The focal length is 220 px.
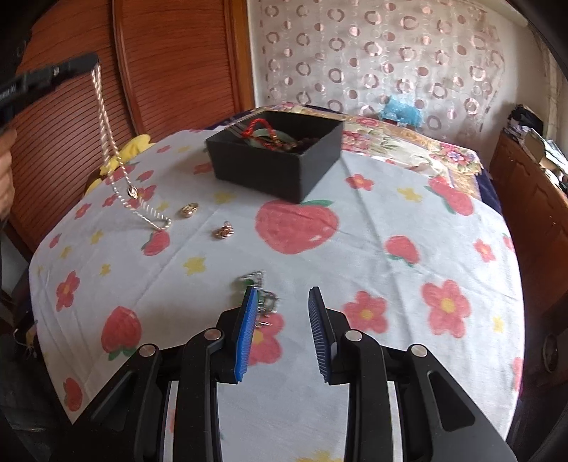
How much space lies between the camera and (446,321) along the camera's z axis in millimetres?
127

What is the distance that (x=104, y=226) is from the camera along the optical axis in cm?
22.7

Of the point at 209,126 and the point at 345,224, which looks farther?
the point at 209,126

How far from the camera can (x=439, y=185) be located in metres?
0.245

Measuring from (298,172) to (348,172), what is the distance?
102 millimetres

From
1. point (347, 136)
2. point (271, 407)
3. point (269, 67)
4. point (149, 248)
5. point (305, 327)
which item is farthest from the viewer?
point (269, 67)

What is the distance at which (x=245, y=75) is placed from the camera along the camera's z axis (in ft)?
5.734

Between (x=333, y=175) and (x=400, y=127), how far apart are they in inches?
46.72

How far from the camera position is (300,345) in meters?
0.132

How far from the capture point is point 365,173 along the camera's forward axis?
10.26 inches

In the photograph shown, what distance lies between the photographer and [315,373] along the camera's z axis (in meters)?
0.118

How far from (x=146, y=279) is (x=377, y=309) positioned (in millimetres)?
196

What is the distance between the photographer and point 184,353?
64mm

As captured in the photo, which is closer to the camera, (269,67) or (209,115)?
(209,115)

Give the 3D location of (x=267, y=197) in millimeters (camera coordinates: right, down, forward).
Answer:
(-17, -45, 235)

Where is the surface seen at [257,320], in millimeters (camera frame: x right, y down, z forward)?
(-18, 57, 145)

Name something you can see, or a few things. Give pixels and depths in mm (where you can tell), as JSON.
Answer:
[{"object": "wooden wardrobe", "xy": [160, 71], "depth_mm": 654}, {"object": "necklace", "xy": [107, 132]}, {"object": "cloth", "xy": [373, 284], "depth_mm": 158}]

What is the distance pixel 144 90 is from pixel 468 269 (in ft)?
3.761
